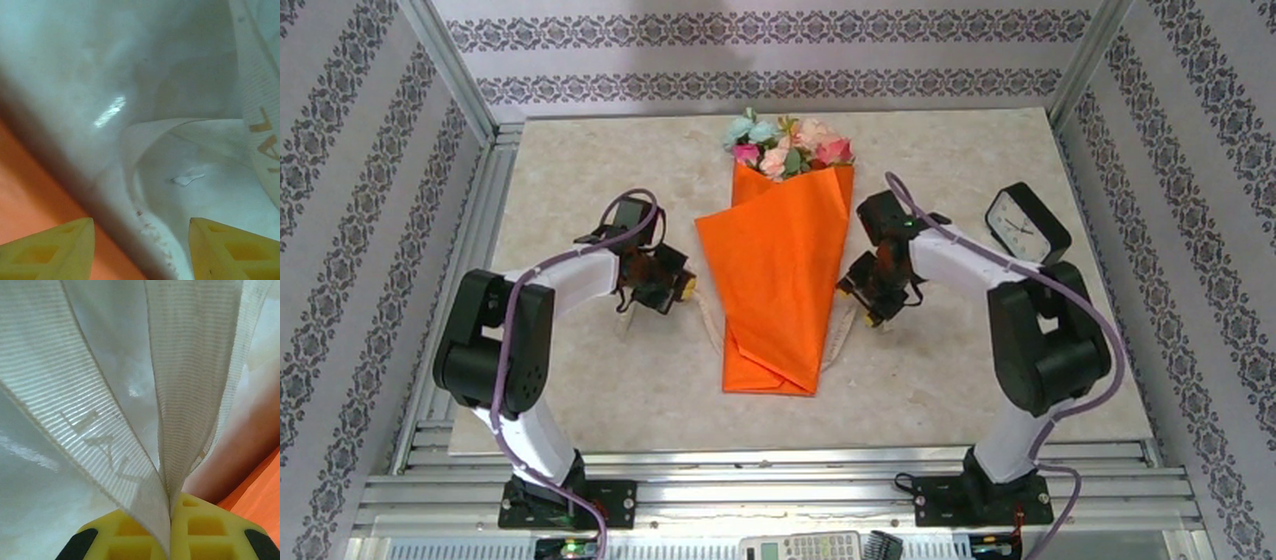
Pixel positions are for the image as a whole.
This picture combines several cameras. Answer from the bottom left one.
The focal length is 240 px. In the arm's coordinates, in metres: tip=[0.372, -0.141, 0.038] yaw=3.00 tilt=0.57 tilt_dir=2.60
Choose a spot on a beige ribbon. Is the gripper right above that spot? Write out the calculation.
Beige ribbon: pixel (179, 391)
Going straight down, the gripper lands at: (145, 464)
Error right in the picture ~ 0.005 m
Error up in the picture ~ 0.048 m
Picture right, in the arm's axes = (cos(yaw), sin(yaw)) = (cos(3.00), sin(3.00)) = (-0.990, 0.141)
Picture up, in the arm's axes = (-sin(yaw), cos(yaw)) = (-0.141, -0.990)
Move = error right * picture right + error up * picture up = 0.005 * (-0.990, 0.141) + 0.048 * (-0.141, -0.990) = (-0.012, -0.047) m
Goal = tip + move = (0.372, -0.141) + (-0.012, -0.047) = (0.360, -0.188) m
Distance to move = sqrt((-0.012)**2 + (-0.047)**2) = 0.049 m
Lined up (within 0.02 m)? 0.049 >= 0.02, so no
